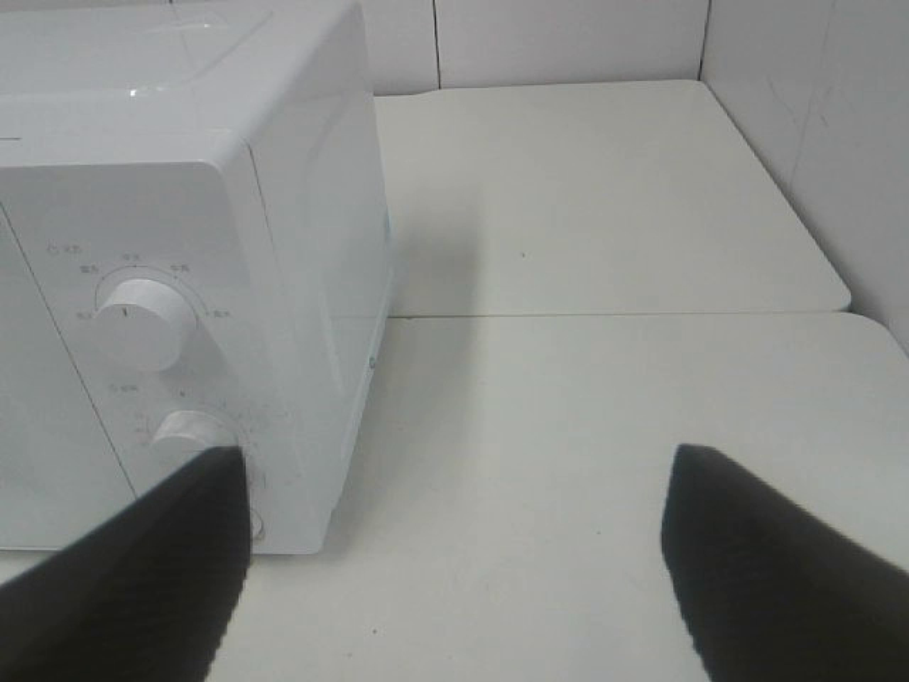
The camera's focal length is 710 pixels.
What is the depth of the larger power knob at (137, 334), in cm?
30.1
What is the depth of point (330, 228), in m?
0.42
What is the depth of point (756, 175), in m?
0.79
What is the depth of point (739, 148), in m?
0.85
